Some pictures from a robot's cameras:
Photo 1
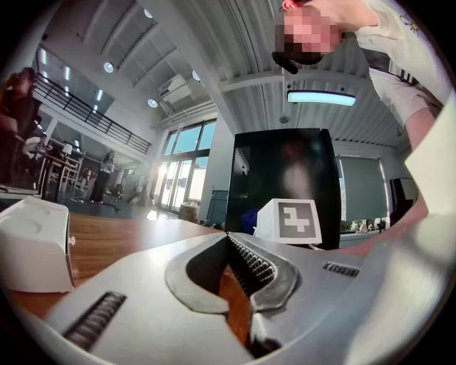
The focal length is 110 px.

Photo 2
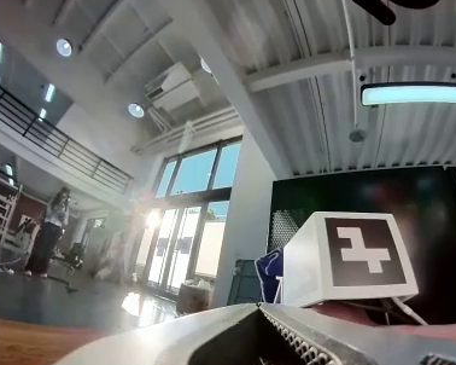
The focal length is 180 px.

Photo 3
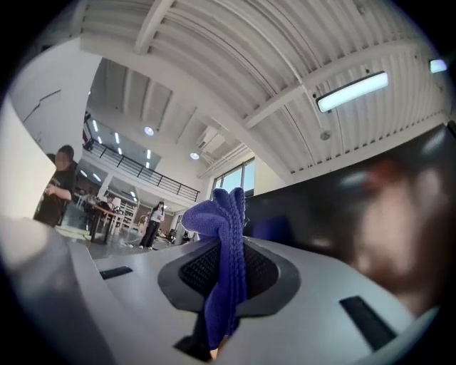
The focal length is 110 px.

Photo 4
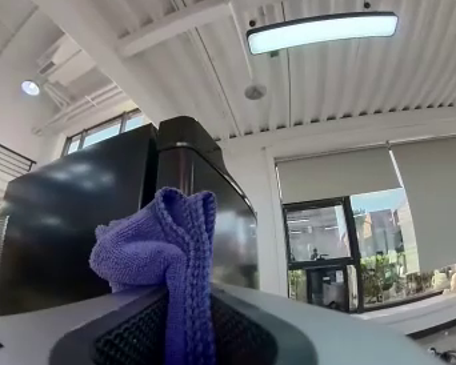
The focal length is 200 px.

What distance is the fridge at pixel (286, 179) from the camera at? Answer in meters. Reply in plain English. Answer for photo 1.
The distance between the camera and the fridge at pixel (286, 179) comes out to 0.33 m.

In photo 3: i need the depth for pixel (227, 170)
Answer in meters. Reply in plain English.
Pixel (227, 170) sits 6.43 m from the camera.

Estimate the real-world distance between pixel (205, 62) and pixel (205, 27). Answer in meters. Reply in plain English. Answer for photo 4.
The Euclidean distance from pixel (205, 62) to pixel (205, 27) measures 0.36 m.

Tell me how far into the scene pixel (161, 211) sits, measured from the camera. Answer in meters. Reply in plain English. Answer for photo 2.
The camera sees pixel (161, 211) at a depth of 5.58 m.

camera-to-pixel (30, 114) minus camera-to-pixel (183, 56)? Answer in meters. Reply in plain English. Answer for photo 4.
How much farther pixel (30, 114) is than pixel (183, 56) from the camera: 2.65 m.

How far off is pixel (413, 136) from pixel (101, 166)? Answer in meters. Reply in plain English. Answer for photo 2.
distance from pixel (101, 166) to pixel (413, 136) is roughly 7.96 m

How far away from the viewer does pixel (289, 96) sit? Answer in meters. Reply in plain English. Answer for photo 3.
From the lens, pixel (289, 96) is about 1.04 m away.

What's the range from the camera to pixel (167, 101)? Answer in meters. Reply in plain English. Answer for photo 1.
From where the picture was taken, pixel (167, 101) is about 4.45 m away.

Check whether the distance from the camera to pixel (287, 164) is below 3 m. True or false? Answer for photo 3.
True.

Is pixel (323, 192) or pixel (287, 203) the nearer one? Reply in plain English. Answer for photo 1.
Between pixel (323, 192) and pixel (287, 203), the one that comes first in depth is pixel (287, 203).

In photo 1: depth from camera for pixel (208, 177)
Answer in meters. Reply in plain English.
The range from the camera to pixel (208, 177) is 3.53 m.

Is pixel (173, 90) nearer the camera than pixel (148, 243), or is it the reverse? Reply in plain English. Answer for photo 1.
Looking at pixel (173, 90) and pixel (148, 243), what sits nearer the lens is pixel (148, 243).

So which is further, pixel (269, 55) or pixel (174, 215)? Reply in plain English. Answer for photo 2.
Comparing pixel (269, 55) with pixel (174, 215), the object at greater depth is pixel (174, 215).

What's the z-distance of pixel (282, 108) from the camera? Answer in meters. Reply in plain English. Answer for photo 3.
The scene depth at pixel (282, 108) is 1.37 m.

